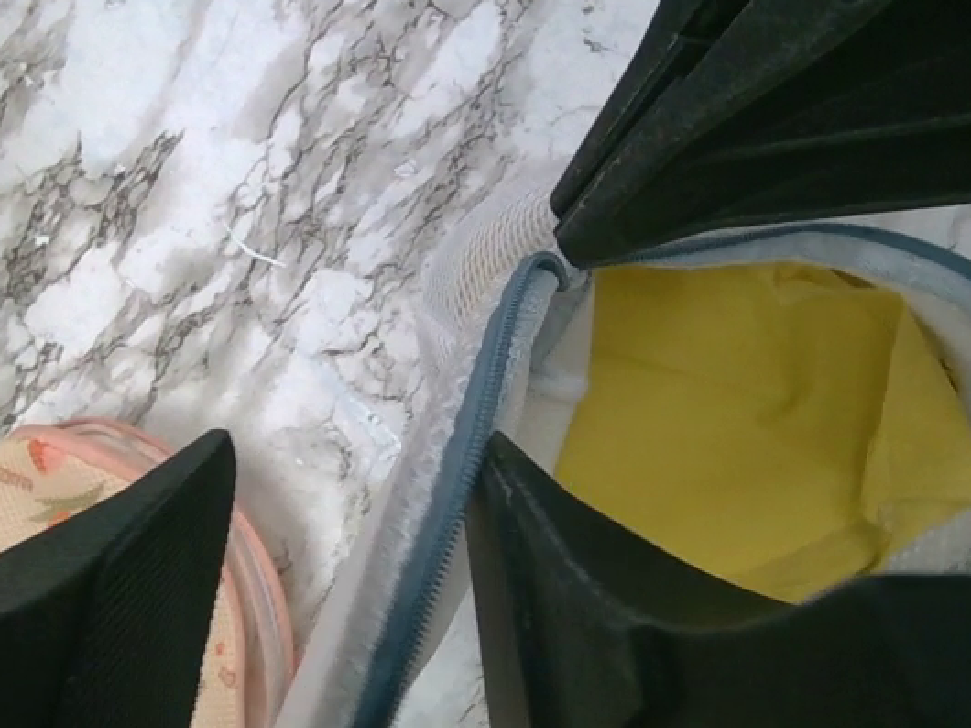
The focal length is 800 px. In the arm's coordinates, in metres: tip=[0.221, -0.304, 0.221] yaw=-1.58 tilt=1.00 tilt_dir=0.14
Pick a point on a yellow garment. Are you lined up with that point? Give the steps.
Yellow garment: at (770, 444)
Going straight down, the gripper lands at: (470, 438)
Offset right in the picture ≈ 0.109 m
Offset up in the picture ≈ -0.002 m
Picture right, in the arm's axes = (cos(yaw), sin(yaw)) = (cos(-1.58), sin(-1.58)) = (-0.009, -1.000)
Picture up, in the arm's axes = (-sin(yaw), cos(yaw)) = (1.000, -0.009)
Move = offset right · picture right + offset up · picture up = 0.109 · (-0.009, -1.000) + (-0.002) · (1.000, -0.009) = (-0.003, -0.109) m
Goal = tip + move = (0.221, -0.304) + (-0.003, -0.109) = (0.218, -0.413) m
Distance to move = √((-0.003)² + (-0.109)²) = 0.109 m
Lined up (within 0.02 m)? 0.109 ≥ 0.02, so no
